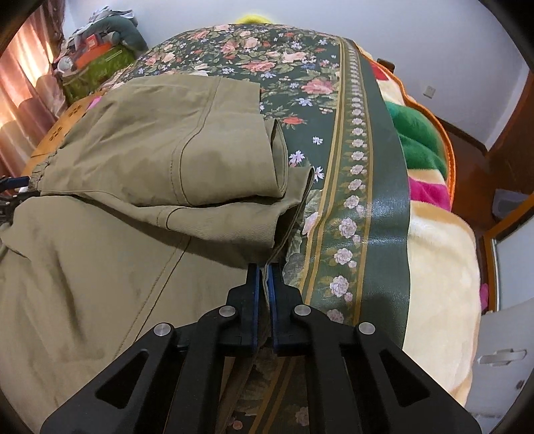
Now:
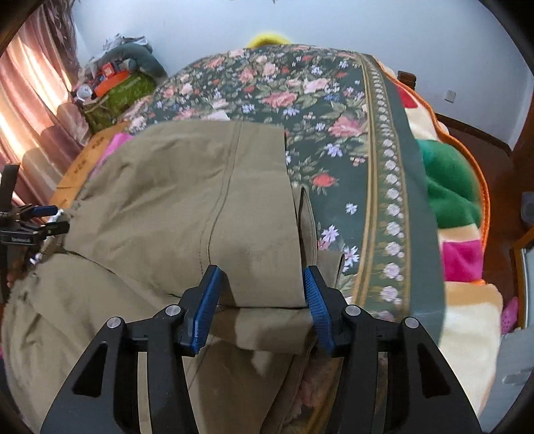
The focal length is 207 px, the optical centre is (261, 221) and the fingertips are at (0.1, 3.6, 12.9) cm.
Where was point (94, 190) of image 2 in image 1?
[73, 135]
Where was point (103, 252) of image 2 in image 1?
[78, 178]
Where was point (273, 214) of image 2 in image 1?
[247, 136]
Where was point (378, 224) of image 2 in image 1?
[343, 154]
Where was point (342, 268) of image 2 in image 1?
[310, 178]
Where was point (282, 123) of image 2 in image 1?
[258, 82]
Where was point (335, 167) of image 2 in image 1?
[305, 112]
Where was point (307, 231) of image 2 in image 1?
[278, 151]
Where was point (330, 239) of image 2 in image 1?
[297, 160]
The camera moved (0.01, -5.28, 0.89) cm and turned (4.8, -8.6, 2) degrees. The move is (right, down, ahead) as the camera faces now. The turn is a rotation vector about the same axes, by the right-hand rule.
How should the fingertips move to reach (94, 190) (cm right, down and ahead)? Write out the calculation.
Same point in image 1: (73, 135)
Lens distortion: too large to triangulate
Depth ≈ 21.3 cm
Right of the camera ≈ -23.0 cm
Down from the camera ≈ -4.3 cm
From the fingertips = (right, down, depth) - fingertips = (-23.0, -4.3, 21.3) - (0.1, 3.6, 12.9) = (-23.1, -7.9, 8.4) cm
Is that point where the fingertips would close? no
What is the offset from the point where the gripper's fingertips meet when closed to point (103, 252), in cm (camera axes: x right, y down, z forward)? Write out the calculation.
Same point in image 1: (78, 178)
Lens distortion: too large to triangulate
Depth ≈ 16.2 cm
Right of the camera ≈ -16.0 cm
Down from the camera ≈ 3.2 cm
From the fingertips = (right, down, depth) - fingertips = (-16.0, 3.2, 16.2) - (0.1, 3.6, 12.9) = (-16.1, -0.4, 3.3) cm
Is that point where the fingertips would close? no
